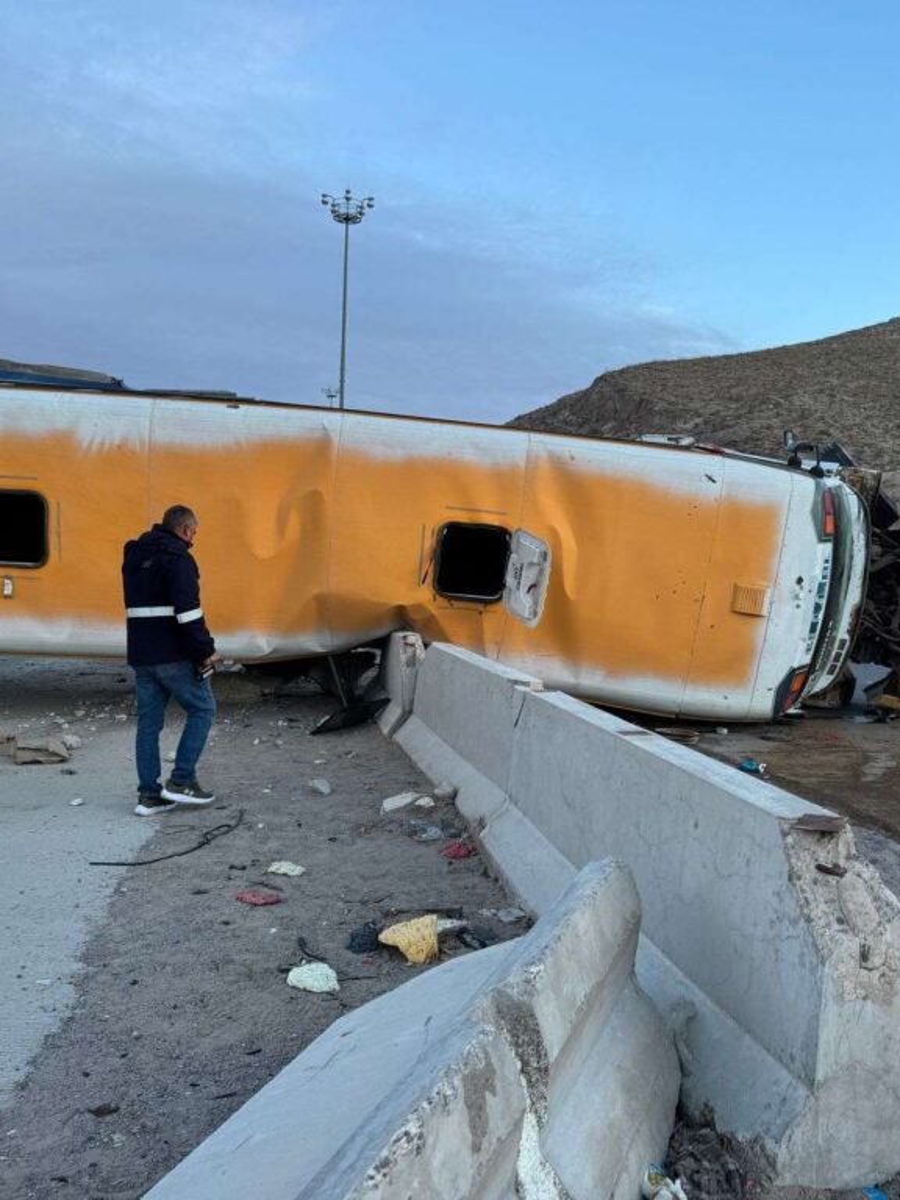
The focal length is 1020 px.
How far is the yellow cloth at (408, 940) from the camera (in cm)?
372.8
